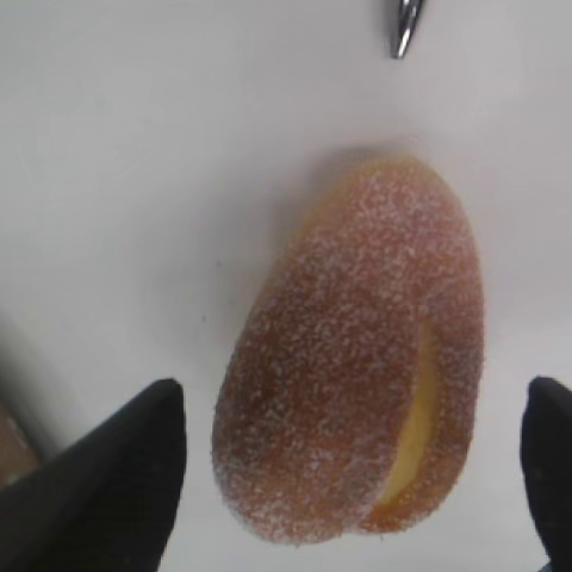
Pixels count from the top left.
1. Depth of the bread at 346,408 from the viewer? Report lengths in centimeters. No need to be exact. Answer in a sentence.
The range from the camera to the bread at 346,408 is 12 cm.
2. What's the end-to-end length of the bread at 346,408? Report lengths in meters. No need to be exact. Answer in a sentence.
Physically, the bread at 346,408 is about 0.09 m in length.
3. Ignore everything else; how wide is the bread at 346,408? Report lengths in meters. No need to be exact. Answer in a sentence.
The physical width of the bread at 346,408 comes out to 0.05 m.
